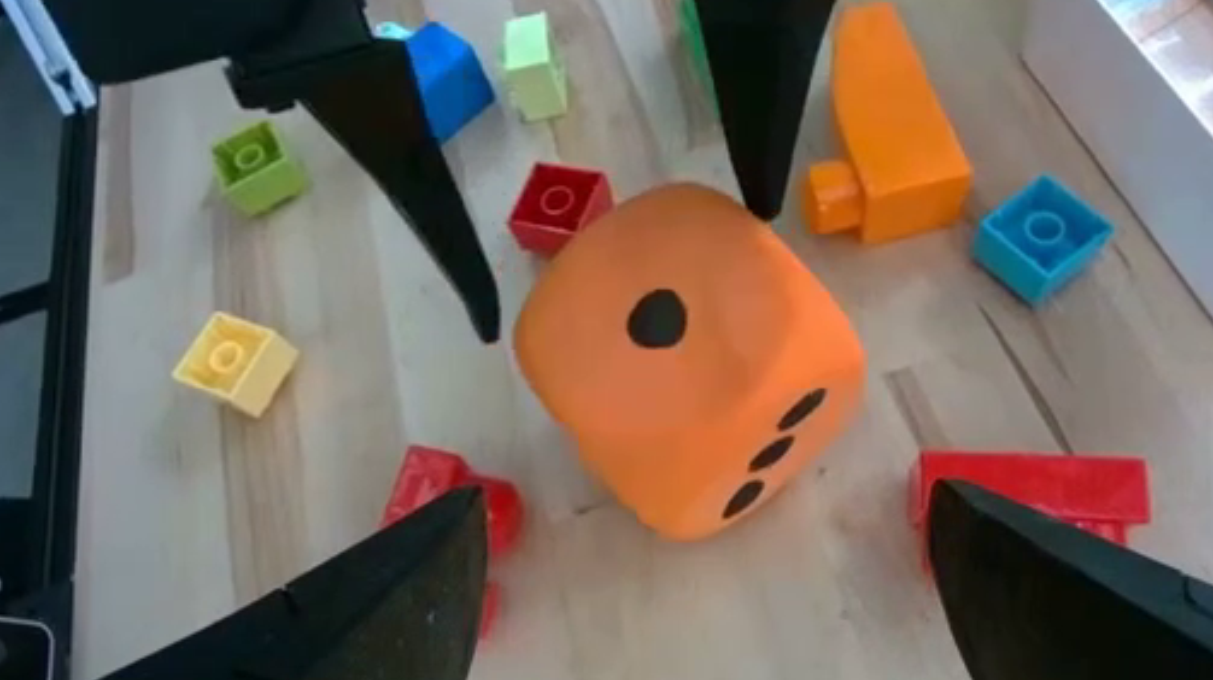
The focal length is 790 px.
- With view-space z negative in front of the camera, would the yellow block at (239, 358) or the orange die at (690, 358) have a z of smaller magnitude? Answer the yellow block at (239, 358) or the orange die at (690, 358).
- The orange die.
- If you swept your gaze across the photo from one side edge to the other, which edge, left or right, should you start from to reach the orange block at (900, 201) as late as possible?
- Left.
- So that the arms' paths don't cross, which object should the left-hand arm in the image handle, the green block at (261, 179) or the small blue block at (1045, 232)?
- The green block.
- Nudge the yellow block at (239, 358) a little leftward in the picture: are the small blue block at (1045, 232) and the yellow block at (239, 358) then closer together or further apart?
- Further apart.
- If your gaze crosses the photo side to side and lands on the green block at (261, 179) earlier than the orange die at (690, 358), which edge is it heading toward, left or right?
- Right.
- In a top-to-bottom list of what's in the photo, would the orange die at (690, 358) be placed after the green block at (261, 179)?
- Yes.
